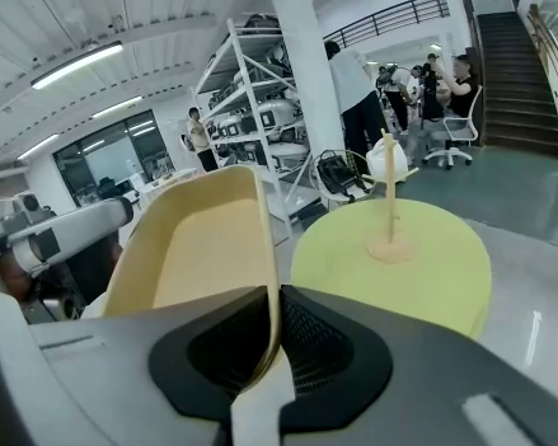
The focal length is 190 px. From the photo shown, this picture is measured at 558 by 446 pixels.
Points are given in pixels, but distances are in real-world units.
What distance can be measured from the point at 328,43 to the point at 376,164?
6.054 feet

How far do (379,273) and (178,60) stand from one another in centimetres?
469.4

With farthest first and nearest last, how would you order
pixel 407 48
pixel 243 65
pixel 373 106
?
pixel 407 48
pixel 373 106
pixel 243 65

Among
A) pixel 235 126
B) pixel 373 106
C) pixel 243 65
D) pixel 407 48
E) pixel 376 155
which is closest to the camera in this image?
pixel 376 155

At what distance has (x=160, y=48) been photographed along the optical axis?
208.9cm

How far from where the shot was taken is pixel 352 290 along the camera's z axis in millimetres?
477

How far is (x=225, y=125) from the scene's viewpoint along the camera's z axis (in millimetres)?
2063

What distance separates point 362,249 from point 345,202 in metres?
0.829

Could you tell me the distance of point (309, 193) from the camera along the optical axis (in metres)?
2.087

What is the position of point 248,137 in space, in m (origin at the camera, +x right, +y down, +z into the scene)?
(-0.289, -0.794, 1.663)

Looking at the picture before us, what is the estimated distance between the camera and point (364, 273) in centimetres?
50.4

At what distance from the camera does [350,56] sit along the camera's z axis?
4.046ft

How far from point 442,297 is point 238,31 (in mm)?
1887

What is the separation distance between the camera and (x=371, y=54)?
4.473m

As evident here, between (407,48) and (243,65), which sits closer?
(243,65)

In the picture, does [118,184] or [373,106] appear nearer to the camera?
[373,106]

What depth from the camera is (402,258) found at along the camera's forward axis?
1.605 ft

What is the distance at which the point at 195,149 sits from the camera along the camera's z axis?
10.449ft

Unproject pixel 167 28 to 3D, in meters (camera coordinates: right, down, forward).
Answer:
(-1.468, -2.433, 1.480)

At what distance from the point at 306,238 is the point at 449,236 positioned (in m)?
0.468

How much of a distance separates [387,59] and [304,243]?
717.6 centimetres

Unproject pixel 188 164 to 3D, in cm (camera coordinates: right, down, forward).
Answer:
(-267.5, -167.2, 514.6)

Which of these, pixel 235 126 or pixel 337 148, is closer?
pixel 337 148
